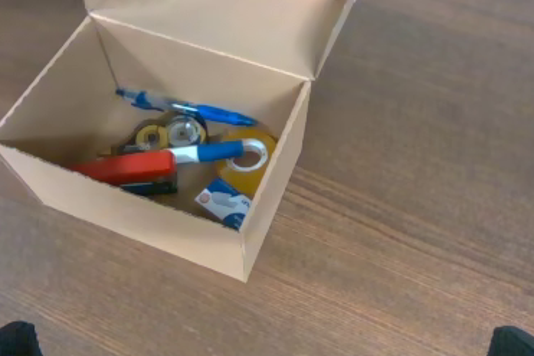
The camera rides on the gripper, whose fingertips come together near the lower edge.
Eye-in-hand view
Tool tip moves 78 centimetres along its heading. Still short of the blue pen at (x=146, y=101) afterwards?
no
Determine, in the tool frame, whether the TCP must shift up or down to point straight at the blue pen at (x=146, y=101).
down
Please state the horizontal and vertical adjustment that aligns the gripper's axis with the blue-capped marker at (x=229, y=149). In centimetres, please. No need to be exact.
3 centimetres left and 7 centimetres down
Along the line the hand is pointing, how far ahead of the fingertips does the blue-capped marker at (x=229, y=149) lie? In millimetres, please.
300 millimetres
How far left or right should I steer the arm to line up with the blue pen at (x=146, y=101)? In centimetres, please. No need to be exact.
12 centimetres left
